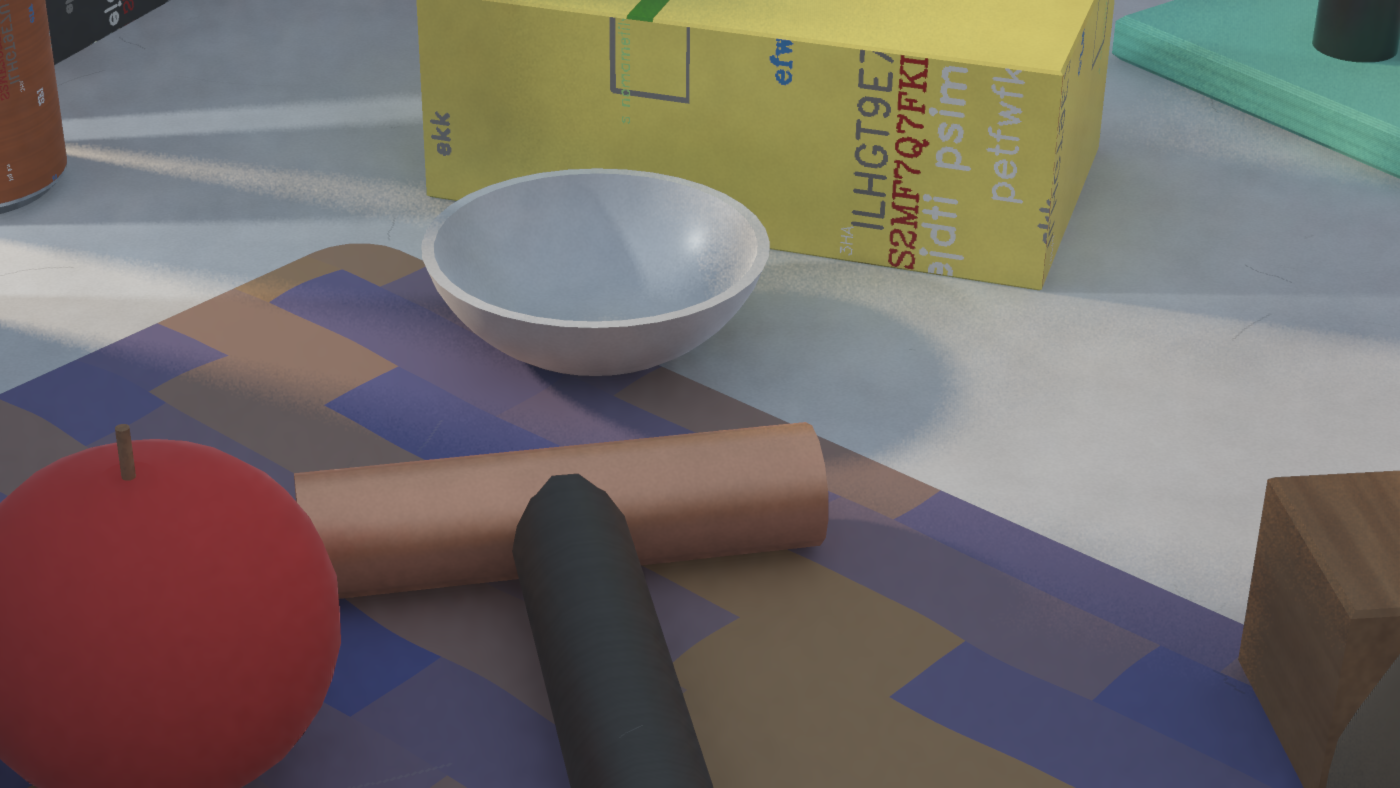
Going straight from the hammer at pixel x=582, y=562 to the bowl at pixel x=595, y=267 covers 0.163 metres.
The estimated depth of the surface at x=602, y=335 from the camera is 0.540 metres.
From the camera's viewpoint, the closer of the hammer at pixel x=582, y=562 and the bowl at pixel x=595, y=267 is the hammer.
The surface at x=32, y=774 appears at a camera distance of 0.409 metres.
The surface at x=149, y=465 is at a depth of 0.415 metres.
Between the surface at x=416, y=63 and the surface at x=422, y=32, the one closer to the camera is the surface at x=422, y=32.
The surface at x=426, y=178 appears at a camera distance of 0.654 metres.
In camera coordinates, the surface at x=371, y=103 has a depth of 0.713 metres.
